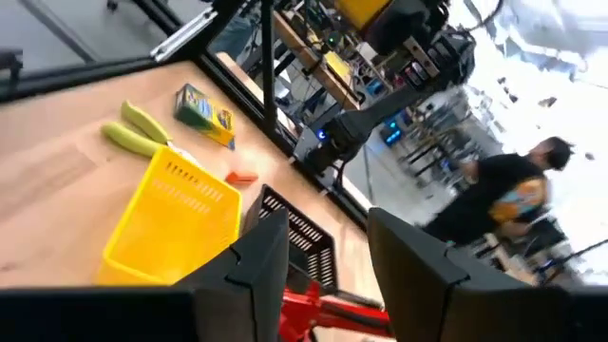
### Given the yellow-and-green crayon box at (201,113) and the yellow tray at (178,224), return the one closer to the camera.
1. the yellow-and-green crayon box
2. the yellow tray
2

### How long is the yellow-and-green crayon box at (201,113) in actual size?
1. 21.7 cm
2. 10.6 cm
2

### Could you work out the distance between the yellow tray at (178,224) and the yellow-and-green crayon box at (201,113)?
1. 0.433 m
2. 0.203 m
2

